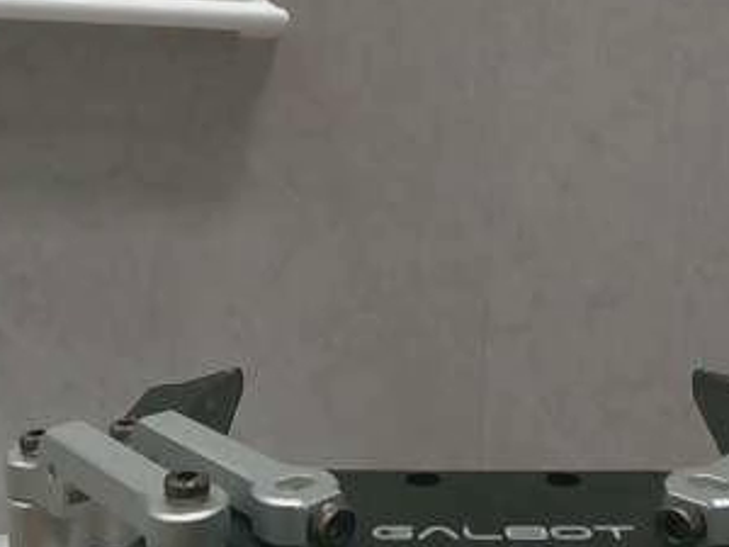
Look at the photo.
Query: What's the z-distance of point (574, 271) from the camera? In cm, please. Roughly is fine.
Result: Around 70 centimetres.
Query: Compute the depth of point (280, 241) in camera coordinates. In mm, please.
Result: Around 671 millimetres.
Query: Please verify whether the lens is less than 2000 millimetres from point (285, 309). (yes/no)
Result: Yes
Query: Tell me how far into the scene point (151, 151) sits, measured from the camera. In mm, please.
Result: Depth: 648 millimetres.
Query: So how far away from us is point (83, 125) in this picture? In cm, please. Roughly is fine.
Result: 64 centimetres, roughly.
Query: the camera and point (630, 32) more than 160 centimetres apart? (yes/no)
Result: No
